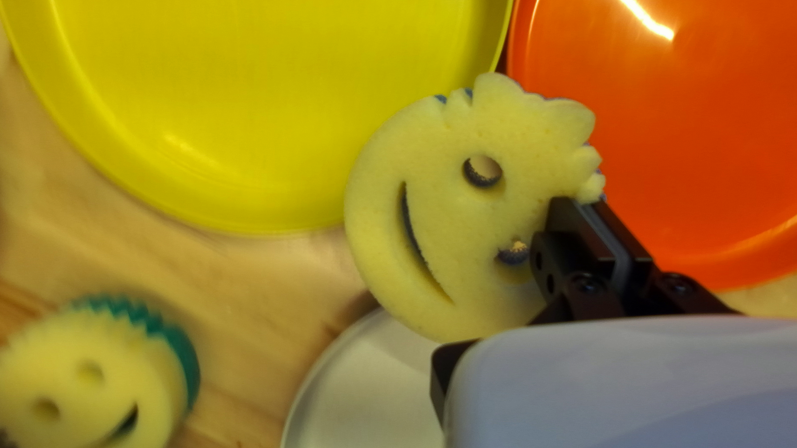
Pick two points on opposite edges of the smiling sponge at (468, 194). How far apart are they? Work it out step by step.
Real span ~ 9.7 cm
Opposite edges: (403, 323), (523, 90)
Span in the image = sqrt((523 - 403)**2 + (323 - 90)**2) = 262 px
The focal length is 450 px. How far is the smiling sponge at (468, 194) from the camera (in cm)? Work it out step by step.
Distance = focal length * real span / span in the image = 450 * 9.7 / 262 = 16.7 cm
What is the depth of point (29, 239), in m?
0.267
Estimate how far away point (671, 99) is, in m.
0.256
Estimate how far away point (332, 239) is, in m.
0.271
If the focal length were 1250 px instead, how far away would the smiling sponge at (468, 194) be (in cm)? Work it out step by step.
Distance = focal length * real span / span in the image = 1250 * 9.7 / 262 = 46.3 cm
